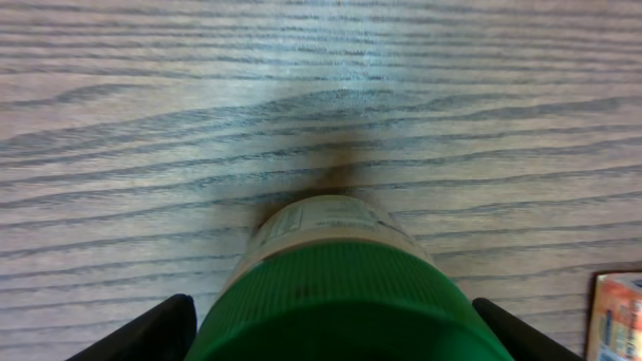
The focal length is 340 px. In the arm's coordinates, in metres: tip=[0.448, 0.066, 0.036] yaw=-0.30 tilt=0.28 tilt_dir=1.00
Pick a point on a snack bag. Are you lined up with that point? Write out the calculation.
Snack bag: pixel (630, 334)
Spot straight below the gripper: (326, 260)
Gap right in the picture ≈ 0.111 m
Gap up in the picture ≈ -0.022 m
Picture right, in the arm's axes = (cos(yaw), sin(yaw)) = (cos(-0.30), sin(-0.30)) = (0.955, -0.296)
Picture up, in the arm's axes = (-sin(yaw), cos(yaw)) = (0.296, 0.955)
Move = gap right × picture right + gap up × picture up = 0.111 × (0.955, -0.296) + (-0.022) × (0.296, 0.955) = (0.099, -0.054) m
Goal = tip + move = (0.448, 0.066) + (0.099, -0.054) = (0.547, 0.012) m
Distance to move = √(0.099² + (-0.054)²) = 0.113 m
Lined up (within 0.02 m)? 0.113 ≥ 0.02, so no
